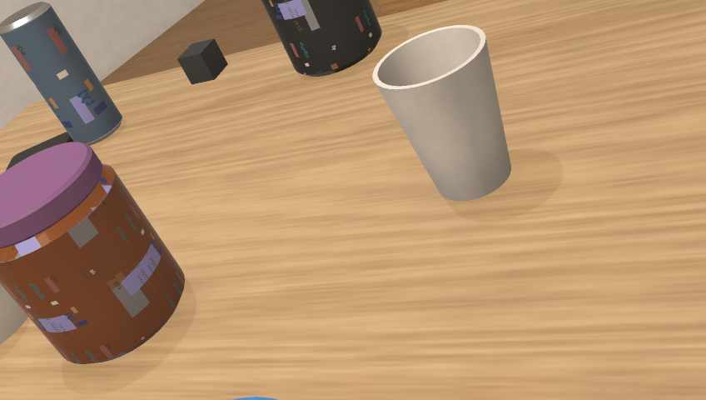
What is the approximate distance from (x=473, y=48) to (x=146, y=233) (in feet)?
0.717

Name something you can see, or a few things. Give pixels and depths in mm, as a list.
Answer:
- can [61, 72]: 730 mm
- cube [202, 62]: 775 mm

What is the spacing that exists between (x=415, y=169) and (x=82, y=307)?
0.715ft

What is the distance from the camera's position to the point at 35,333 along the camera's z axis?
1.737 feet

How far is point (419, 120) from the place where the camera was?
1.387 ft

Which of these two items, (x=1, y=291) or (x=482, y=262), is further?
(x=1, y=291)

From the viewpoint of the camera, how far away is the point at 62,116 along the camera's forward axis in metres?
0.755

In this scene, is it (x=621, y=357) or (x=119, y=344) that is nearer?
(x=621, y=357)

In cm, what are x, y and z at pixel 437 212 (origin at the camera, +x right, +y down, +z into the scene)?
(4.9, 0.8, 45.9)

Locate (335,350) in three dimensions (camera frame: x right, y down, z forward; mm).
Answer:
(-9, 76, 400)

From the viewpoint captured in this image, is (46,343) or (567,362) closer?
(567,362)

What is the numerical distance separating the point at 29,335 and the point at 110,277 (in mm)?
130

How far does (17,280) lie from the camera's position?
0.430 metres

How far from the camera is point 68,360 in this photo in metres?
0.475

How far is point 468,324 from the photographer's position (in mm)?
378

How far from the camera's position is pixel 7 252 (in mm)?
422

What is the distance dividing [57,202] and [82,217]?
0.016m

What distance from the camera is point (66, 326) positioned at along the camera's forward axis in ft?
1.468
